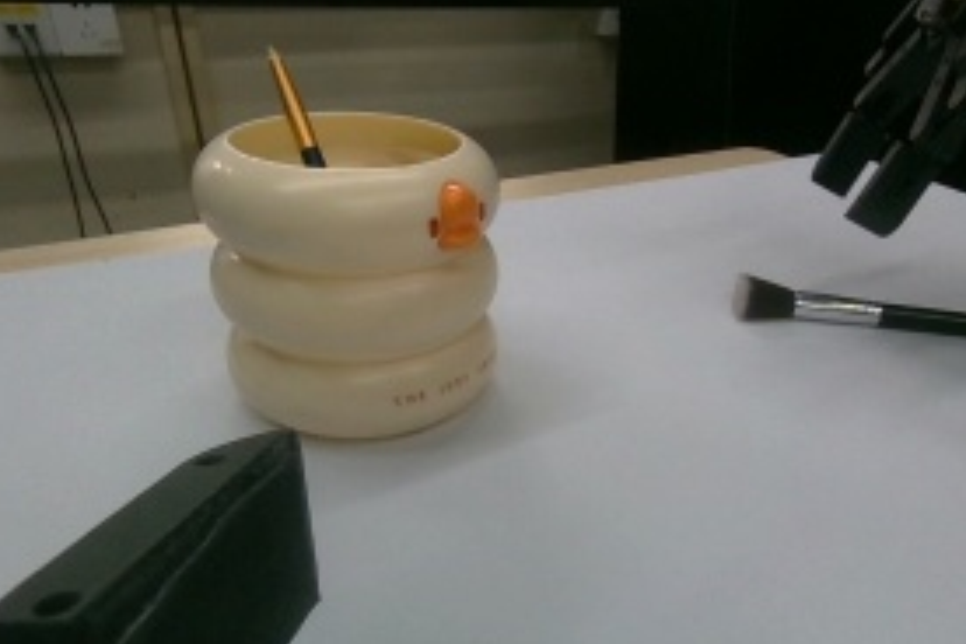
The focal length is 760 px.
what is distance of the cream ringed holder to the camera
9.7 in
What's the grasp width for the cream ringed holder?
3.8 in
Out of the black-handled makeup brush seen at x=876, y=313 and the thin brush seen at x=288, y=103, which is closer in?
the thin brush
